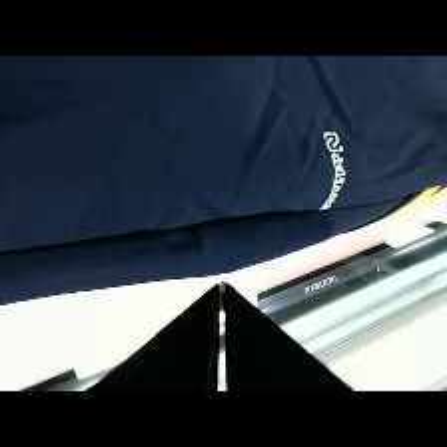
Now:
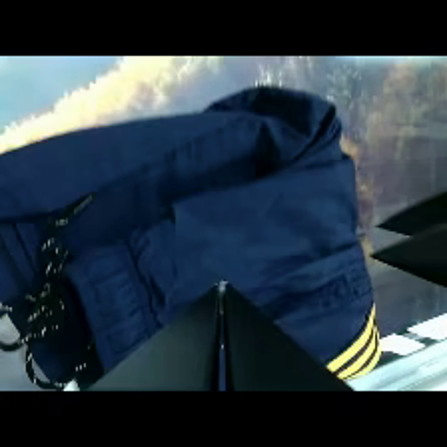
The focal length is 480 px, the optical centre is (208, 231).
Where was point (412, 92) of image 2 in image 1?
out of view
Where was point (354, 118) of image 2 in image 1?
out of view
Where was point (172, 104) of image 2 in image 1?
out of view
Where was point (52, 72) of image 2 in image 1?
out of view
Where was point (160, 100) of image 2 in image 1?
out of view
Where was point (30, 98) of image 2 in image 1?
out of view
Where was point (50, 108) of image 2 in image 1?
out of view
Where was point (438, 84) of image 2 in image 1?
out of view
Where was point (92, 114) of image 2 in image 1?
out of view
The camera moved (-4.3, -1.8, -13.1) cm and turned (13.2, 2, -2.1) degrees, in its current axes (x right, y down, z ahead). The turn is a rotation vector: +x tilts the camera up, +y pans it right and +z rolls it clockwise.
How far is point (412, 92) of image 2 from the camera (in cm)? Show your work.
Match in image 1: out of view, so can't triangulate
Depth by eye ~ 46.5 cm
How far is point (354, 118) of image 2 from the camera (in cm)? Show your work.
Match in image 1: out of view, so can't triangulate
Depth by eye ~ 43.3 cm
